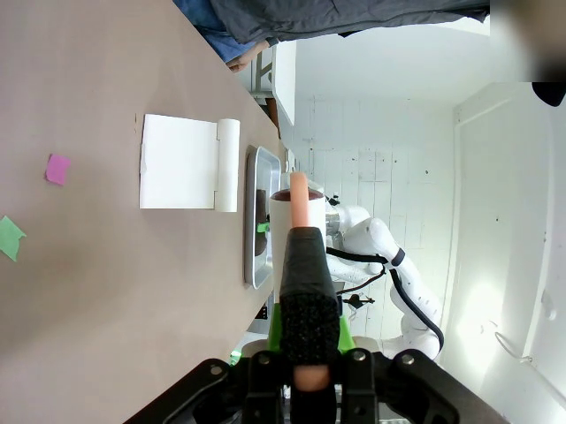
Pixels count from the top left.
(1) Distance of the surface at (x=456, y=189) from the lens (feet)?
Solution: 11.6 feet
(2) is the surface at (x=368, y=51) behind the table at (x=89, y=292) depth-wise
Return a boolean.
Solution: True
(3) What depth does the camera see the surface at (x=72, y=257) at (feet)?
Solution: 0.7 feet
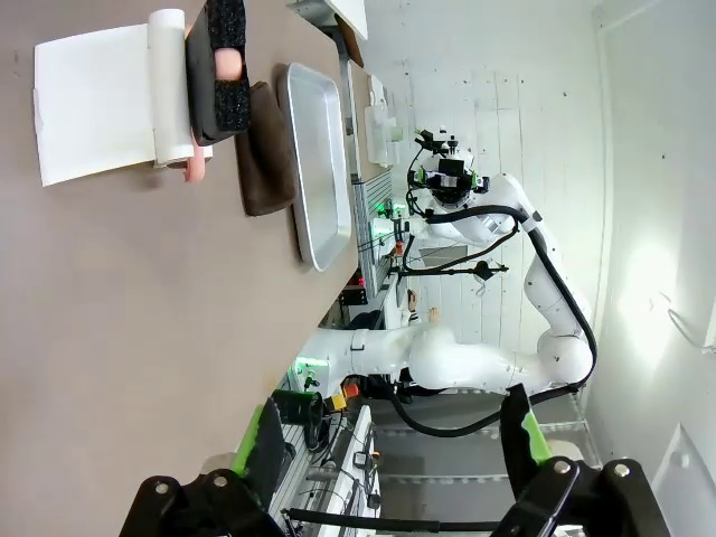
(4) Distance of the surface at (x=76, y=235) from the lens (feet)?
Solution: 0.8 feet
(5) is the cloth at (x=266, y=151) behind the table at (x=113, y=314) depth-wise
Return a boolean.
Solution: True
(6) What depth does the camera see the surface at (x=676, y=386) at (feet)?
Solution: 6.7 feet
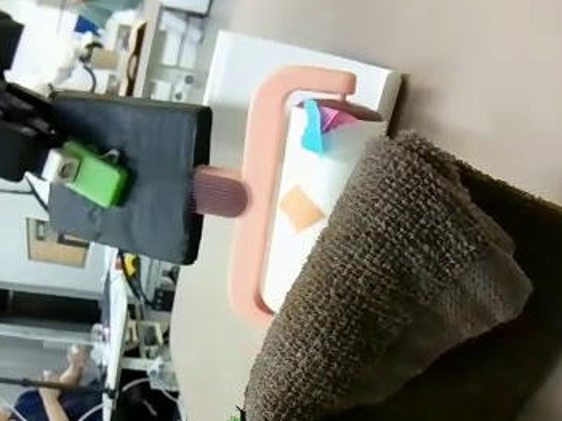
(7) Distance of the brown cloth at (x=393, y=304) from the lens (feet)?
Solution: 0.4 feet
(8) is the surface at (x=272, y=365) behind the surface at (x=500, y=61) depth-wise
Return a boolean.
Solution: False
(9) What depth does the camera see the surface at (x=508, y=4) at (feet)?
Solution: 0.8 feet
